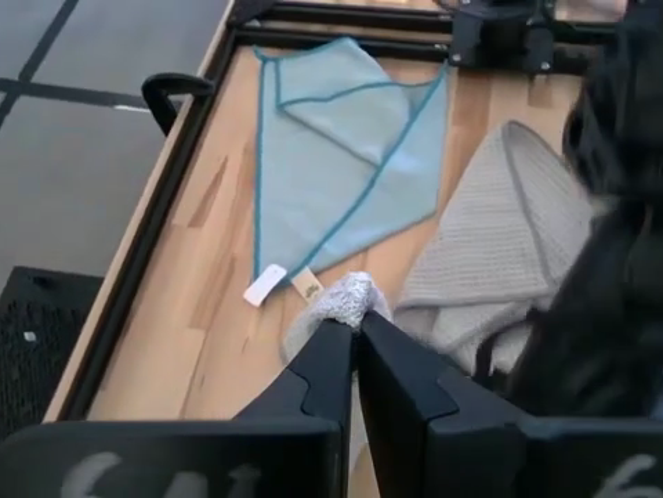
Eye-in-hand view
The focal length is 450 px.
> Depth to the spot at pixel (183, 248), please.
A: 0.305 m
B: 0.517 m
B: 0.517 m
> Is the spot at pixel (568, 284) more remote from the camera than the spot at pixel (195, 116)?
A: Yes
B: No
B: No
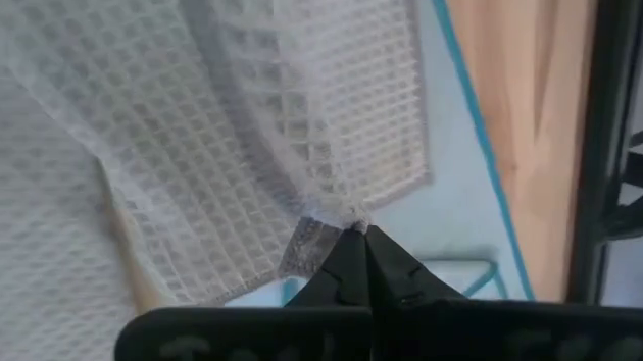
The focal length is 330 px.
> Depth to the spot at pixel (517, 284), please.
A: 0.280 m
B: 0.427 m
A: 0.280 m
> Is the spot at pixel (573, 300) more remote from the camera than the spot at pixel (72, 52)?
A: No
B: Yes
B: Yes
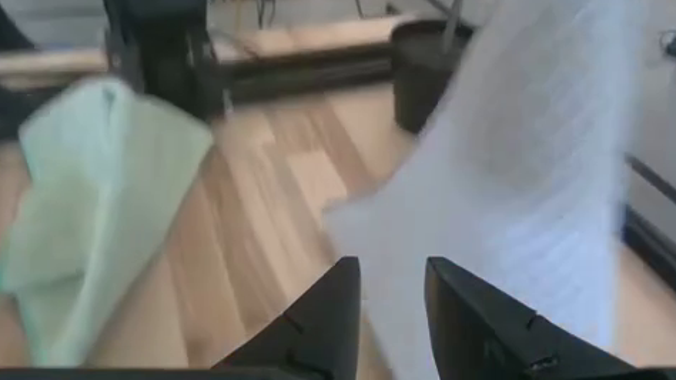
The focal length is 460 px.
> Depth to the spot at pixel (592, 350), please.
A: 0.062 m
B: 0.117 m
A: 0.062 m
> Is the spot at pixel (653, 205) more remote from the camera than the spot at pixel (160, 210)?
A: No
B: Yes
B: Yes
